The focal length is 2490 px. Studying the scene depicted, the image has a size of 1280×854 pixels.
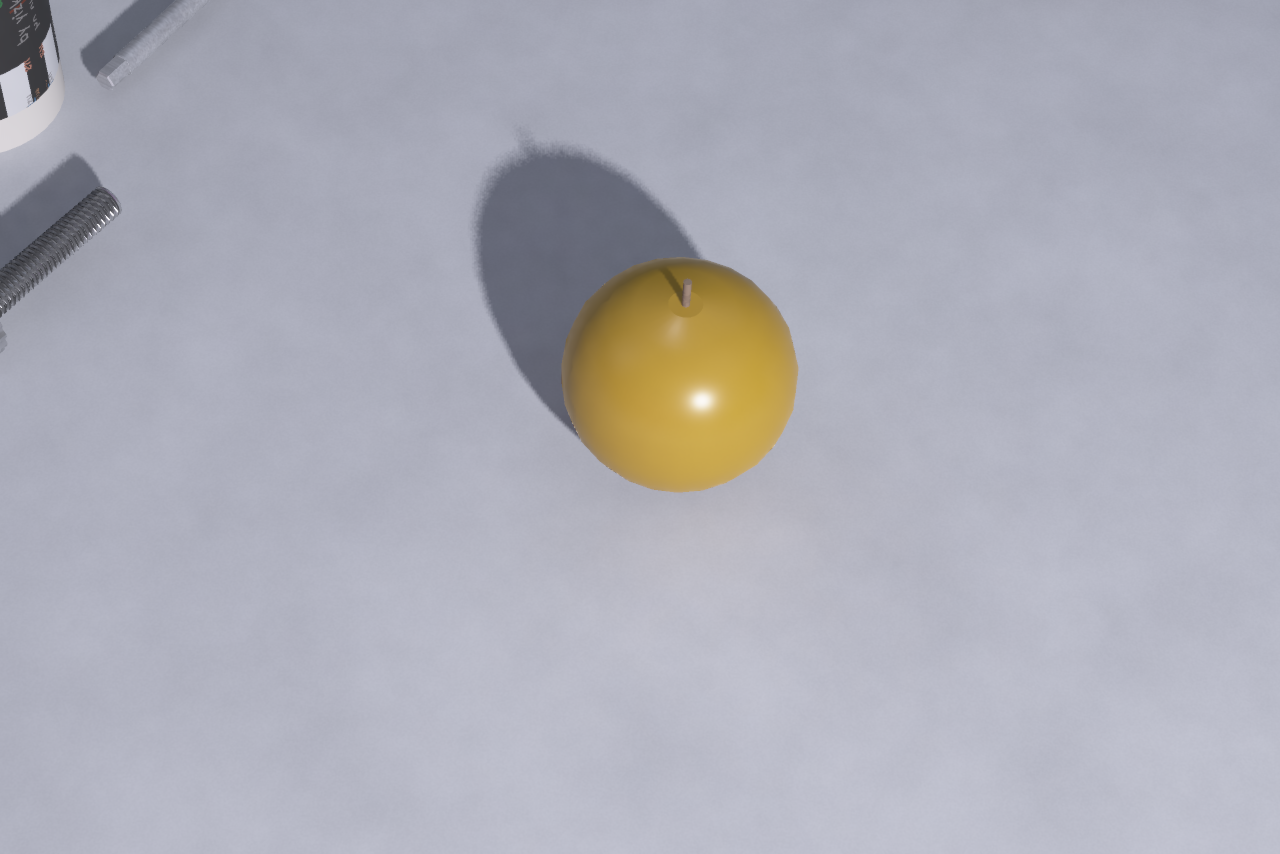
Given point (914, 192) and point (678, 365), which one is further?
point (914, 192)

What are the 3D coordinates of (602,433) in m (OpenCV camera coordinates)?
(-0.011, 0.002, 0.750)

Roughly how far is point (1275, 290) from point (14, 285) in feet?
1.38

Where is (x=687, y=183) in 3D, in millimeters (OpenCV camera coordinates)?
(17, -85, 866)

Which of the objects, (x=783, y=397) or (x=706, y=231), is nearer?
(x=783, y=397)

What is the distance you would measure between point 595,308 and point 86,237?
18.3 cm

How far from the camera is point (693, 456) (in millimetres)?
745

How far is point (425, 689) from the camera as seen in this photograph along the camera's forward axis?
738 mm

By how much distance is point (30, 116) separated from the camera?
85.9cm

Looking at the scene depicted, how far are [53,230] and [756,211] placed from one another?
0.776ft

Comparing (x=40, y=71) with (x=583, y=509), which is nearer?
(x=583, y=509)

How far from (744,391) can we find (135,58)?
0.28 meters

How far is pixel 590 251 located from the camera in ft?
2.77

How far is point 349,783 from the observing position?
0.72 meters

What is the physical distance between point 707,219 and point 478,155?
8.4cm

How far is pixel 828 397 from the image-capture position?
81.1 centimetres

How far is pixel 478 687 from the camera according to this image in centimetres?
73.9

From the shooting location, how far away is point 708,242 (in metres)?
0.85

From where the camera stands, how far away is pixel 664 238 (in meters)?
0.85

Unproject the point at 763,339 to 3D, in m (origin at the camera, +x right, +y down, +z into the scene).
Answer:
(0.037, -0.026, 0.747)

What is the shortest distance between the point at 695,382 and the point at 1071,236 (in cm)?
18.8
